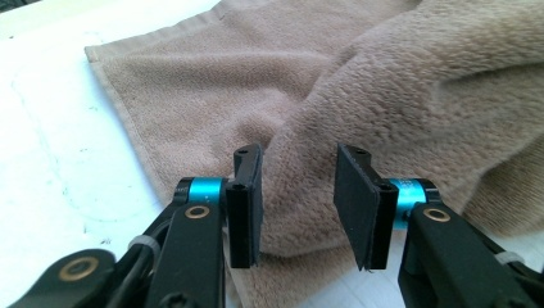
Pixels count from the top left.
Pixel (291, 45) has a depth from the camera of 239 mm.
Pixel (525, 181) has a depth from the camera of 145 mm.
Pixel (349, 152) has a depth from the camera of 95 mm.
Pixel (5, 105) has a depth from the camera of 198 mm.
